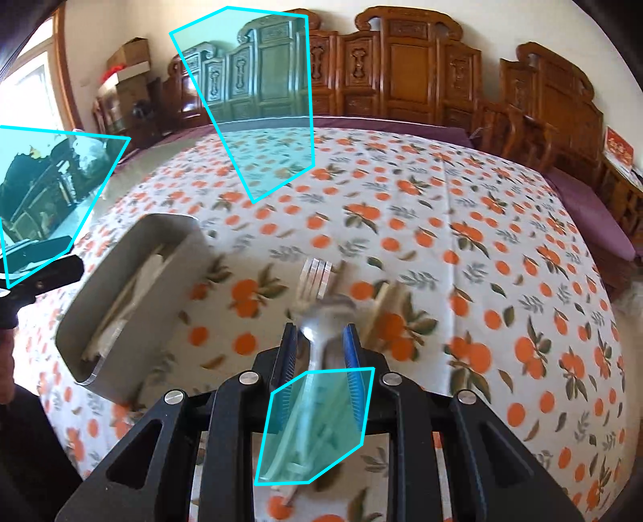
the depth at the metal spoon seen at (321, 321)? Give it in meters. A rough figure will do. 0.19 m
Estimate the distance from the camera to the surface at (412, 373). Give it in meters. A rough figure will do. 0.17 m
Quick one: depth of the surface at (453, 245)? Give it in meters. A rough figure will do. 0.25 m
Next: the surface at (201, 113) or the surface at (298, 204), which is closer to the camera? The surface at (298, 204)
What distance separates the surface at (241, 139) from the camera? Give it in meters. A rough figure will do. 0.58 m
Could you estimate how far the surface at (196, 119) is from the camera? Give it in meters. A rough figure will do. 1.33 m
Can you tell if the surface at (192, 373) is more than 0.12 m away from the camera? Yes
